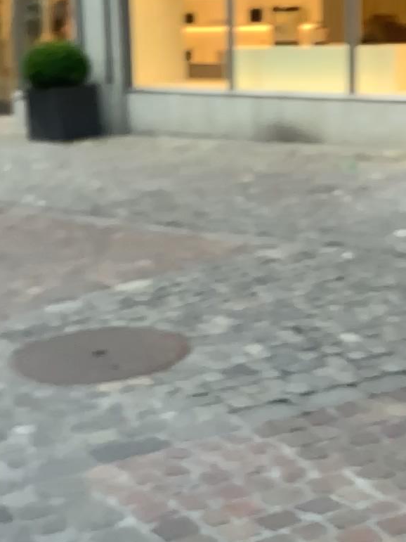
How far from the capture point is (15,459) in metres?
3.45

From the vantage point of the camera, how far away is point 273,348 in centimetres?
443

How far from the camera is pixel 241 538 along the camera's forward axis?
9.34 feet

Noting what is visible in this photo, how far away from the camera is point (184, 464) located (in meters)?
3.34

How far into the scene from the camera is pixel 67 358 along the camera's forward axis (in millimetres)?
4445
